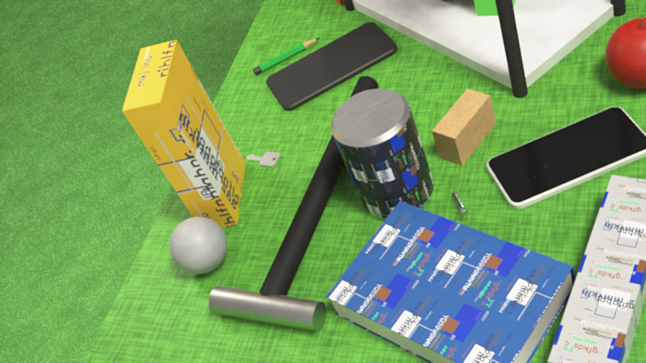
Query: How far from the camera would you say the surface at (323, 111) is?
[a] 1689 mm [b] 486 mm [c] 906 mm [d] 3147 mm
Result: [c] 906 mm
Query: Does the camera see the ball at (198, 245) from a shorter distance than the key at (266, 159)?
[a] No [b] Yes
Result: [b] Yes
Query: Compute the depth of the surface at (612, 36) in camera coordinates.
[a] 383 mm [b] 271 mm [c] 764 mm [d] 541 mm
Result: [c] 764 mm
